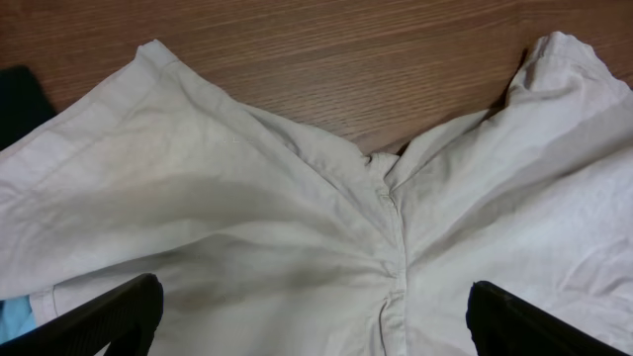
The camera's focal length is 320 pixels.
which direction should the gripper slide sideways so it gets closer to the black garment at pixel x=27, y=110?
left
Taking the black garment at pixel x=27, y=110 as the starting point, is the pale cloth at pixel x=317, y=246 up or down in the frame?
down
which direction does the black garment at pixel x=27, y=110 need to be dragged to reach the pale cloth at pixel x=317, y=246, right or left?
right
